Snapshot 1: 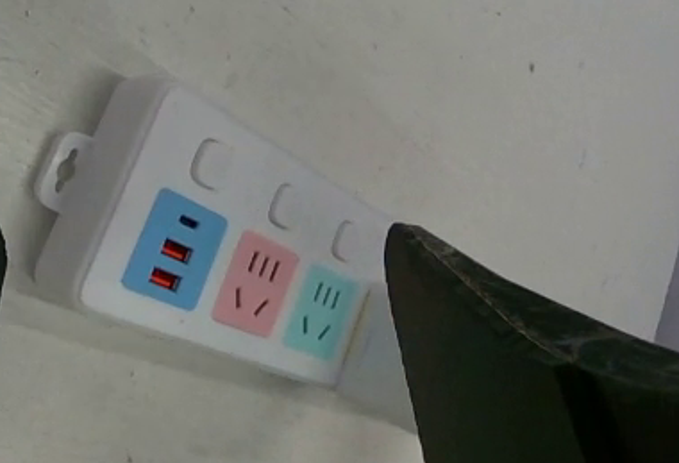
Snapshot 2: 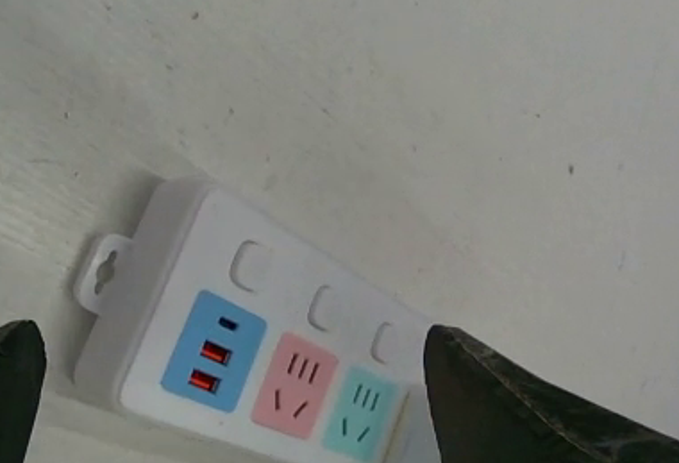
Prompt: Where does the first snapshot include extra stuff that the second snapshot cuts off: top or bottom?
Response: bottom

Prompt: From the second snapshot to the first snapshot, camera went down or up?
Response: down

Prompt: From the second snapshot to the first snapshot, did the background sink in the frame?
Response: no

